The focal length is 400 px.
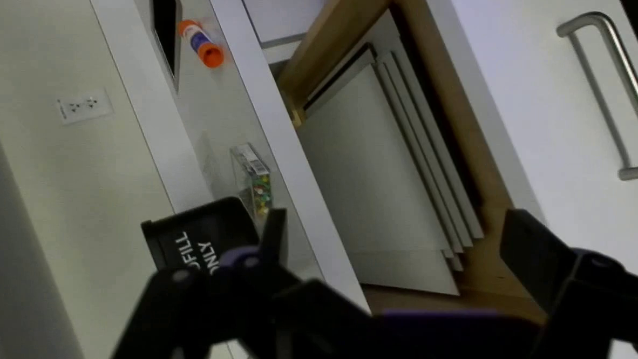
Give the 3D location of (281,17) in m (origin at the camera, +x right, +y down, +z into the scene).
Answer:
(-0.050, -0.218, 0.531)

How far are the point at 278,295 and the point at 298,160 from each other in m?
0.391

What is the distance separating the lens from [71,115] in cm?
94.5

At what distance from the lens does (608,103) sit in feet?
0.855

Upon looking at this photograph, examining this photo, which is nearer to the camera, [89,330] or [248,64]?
[248,64]

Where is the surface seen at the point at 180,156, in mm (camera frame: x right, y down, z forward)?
(-356, -58, 1017)

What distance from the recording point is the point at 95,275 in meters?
0.910

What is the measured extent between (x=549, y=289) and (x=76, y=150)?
104.4 cm

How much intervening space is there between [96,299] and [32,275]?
0.140m

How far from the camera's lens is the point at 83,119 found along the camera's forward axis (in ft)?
3.129

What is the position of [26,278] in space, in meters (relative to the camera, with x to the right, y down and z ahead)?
(-0.635, 0.216, 0.861)

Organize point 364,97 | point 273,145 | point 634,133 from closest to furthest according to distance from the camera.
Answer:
point 634,133 → point 273,145 → point 364,97

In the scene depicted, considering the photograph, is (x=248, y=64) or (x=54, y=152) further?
(x=54, y=152)

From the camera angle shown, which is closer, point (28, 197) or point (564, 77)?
point (564, 77)

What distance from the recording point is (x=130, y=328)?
3.49 inches

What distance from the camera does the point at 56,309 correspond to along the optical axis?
872 mm

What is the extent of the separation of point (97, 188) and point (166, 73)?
1.076ft

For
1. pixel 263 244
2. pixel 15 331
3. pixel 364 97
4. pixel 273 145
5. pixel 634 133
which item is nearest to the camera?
pixel 263 244

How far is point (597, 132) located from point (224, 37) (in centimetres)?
39.0

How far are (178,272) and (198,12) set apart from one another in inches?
19.46

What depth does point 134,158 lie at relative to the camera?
3.222ft

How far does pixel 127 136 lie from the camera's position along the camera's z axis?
985 millimetres

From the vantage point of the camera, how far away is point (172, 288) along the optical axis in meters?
0.102
